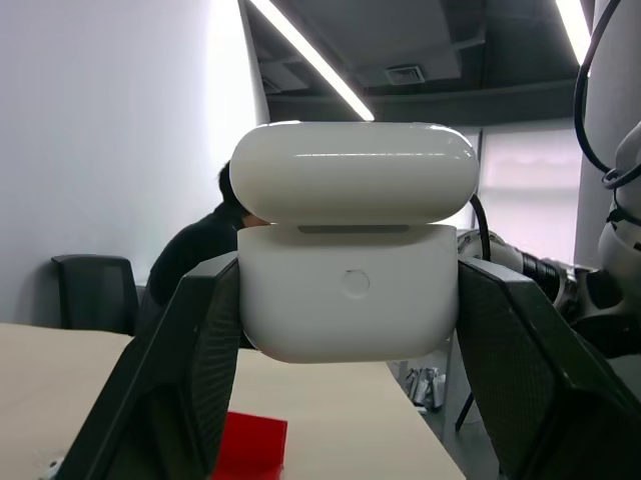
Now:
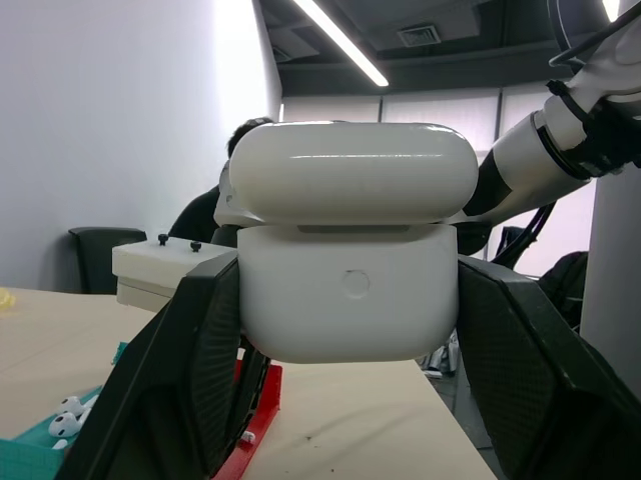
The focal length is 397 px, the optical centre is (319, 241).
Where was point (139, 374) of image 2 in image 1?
on the gripper
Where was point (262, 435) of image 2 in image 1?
out of view
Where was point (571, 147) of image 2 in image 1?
moved
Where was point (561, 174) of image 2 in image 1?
moved
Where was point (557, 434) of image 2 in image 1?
on the gripper
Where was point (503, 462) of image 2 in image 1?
on the gripper
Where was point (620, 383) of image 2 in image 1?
on the gripper
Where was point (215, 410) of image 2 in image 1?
on the gripper
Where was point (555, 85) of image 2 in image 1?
moved
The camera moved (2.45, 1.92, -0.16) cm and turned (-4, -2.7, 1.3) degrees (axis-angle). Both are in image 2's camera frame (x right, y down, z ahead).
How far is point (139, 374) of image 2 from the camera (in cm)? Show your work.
In image 1: it moves with the camera, so can't triangulate
Depth by eye ≈ 6.1 cm
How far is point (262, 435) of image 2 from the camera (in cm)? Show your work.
In image 1: out of view, so can't triangulate
Depth by eye ≈ 31.9 cm
